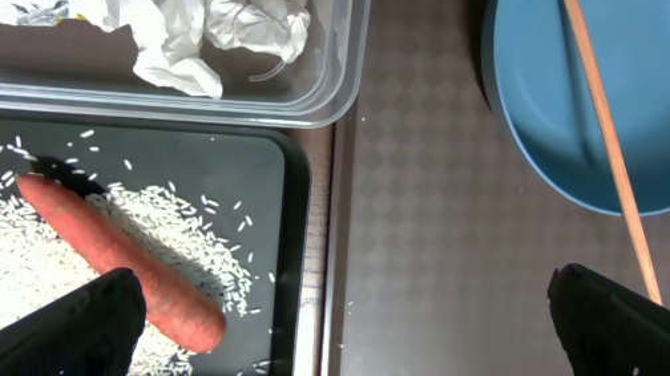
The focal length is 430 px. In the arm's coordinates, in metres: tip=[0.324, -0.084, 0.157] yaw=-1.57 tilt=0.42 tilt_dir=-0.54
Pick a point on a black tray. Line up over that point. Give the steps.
Black tray: pixel (231, 164)
Spot straight below the gripper: (279, 168)
Offset right in the picture ≈ -0.027 m
Offset up in the picture ≈ 0.003 m
Picture right, in the arm's axes = (cos(yaw), sin(yaw)) = (cos(-1.57), sin(-1.57)) = (0.001, -1.000)
Picture up, in the arm's axes = (-sin(yaw), cos(yaw)) = (1.000, 0.001)
Move = offset right · picture right + offset up · picture up = -0.027 · (0.001, -1.000) + 0.003 · (1.000, 0.001) = (0.003, 0.027) m
Goal = tip + move = (0.324, -0.084) + (0.003, 0.027) = (0.327, -0.057) m
Length of the move = √(0.003² + 0.027²) = 0.027 m
Lined up before the move (within 0.02 m)? 0.027 ≥ 0.02, so no
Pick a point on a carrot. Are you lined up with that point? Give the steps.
Carrot: pixel (185, 315)
Spot straight below the gripper: (279, 168)
Offset right in the picture ≈ -0.052 m
Offset up in the picture ≈ -0.073 m
Picture right, in the arm's axes = (cos(yaw), sin(yaw)) = (cos(-1.57), sin(-1.57)) = (0.001, -1.000)
Picture up, in the arm's axes = (-sin(yaw), cos(yaw)) = (1.000, 0.001)
Move = offset right · picture right + offset up · picture up = -0.052 · (0.001, -1.000) + (-0.073) · (1.000, 0.001) = (-0.073, 0.052) m
Goal = tip + move = (0.324, -0.084) + (-0.073, 0.052) = (0.251, -0.032) m
Length of the move = √((-0.073)² + 0.052²) = 0.090 m
Lined up (within 0.02 m)? 0.090 ≥ 0.02, so no
